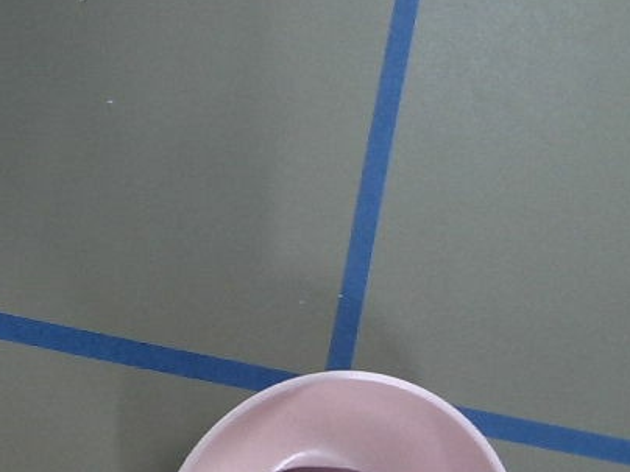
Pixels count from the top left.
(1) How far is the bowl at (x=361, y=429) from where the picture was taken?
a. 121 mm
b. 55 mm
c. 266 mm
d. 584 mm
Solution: c. 266 mm
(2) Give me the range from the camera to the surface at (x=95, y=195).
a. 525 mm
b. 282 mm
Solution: b. 282 mm
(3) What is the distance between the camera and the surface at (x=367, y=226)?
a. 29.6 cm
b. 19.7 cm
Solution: a. 29.6 cm
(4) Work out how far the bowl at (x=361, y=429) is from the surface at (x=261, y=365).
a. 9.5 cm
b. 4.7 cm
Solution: b. 4.7 cm
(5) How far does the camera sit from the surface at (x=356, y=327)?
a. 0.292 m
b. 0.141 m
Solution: a. 0.292 m
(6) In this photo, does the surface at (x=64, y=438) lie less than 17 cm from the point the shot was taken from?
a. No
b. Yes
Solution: a. No
